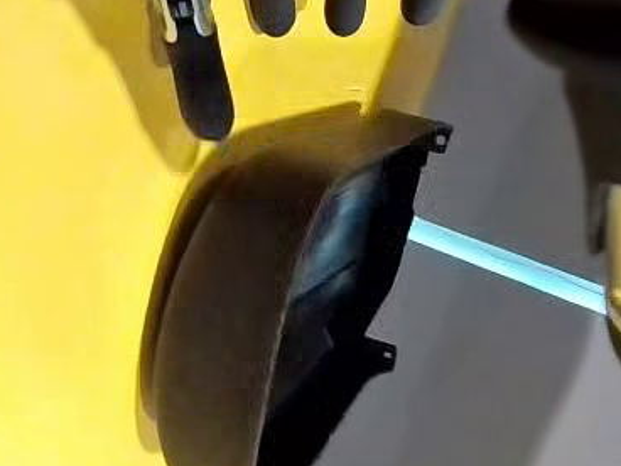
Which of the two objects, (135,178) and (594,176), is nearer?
(594,176)

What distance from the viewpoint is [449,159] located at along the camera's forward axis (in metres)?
0.747

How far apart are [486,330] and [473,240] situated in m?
0.125

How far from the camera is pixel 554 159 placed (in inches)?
27.42

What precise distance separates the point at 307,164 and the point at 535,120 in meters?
0.606

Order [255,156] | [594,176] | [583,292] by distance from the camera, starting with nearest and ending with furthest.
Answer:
[594,176], [255,156], [583,292]

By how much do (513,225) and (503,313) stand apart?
0.121 meters

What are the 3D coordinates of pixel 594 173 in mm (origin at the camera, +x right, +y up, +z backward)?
(42, 9, -79)

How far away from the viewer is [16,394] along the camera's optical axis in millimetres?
138

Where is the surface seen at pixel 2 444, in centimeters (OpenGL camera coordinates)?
(-8.3, -5.7, -14.1)

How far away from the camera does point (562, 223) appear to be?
700 millimetres

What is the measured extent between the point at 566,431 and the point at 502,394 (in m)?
0.087

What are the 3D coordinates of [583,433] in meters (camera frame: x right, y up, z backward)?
(0.353, -0.259, -0.718)

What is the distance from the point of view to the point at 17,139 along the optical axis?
0.105 metres

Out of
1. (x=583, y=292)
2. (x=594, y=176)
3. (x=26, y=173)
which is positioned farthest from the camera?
(x=583, y=292)

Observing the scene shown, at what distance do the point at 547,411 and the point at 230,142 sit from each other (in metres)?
0.699

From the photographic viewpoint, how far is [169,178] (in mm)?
158

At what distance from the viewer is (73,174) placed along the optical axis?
12.4 centimetres

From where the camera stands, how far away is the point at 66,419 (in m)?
0.164

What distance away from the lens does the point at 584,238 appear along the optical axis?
69.3 centimetres

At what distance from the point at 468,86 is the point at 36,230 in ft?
2.296

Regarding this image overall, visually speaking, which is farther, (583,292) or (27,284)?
(583,292)
